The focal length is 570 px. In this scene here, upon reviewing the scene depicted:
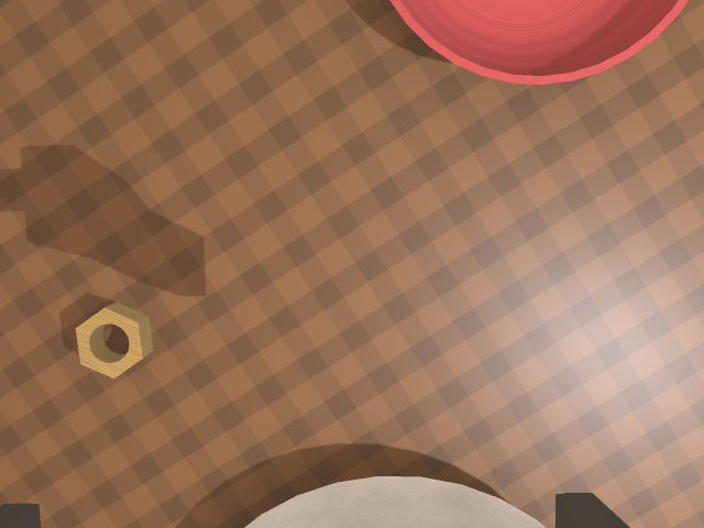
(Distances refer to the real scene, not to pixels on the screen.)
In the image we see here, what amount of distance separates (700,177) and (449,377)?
133 mm

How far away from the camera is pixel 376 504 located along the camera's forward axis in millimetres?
234

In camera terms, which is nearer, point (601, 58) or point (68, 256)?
point (601, 58)

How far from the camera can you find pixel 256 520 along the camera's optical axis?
22.7cm

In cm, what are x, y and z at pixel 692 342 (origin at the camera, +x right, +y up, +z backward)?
(14.5, -3.4, -24.7)

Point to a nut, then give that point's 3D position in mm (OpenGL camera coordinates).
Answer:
(101, 352), at (-105, -37, -234)

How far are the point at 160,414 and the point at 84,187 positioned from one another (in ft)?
0.335

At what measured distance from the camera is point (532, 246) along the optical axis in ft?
0.790

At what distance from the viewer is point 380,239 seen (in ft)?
0.783

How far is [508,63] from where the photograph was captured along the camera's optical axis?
0.710 ft

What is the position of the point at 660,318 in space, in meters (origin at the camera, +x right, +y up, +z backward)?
(0.131, -0.023, -0.245)

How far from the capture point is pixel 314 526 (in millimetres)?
236

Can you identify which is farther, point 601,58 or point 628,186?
point 628,186

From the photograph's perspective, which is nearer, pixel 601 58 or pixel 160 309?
pixel 601 58

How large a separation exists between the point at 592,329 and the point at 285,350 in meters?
0.131

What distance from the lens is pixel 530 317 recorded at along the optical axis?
0.244m

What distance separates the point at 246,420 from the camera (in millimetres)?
246

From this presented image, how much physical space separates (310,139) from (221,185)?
42 millimetres
